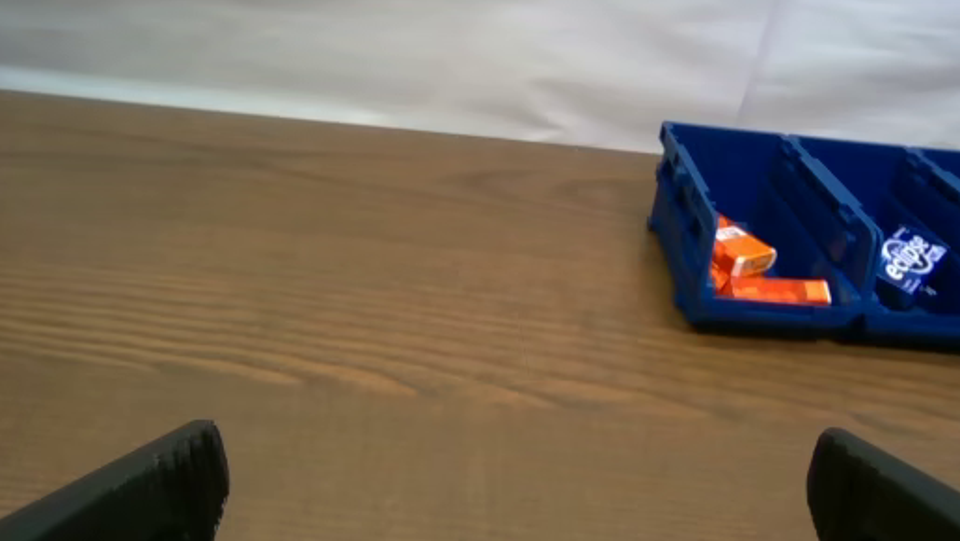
### Operator question: is the blue pack on the right of the gripper?
yes

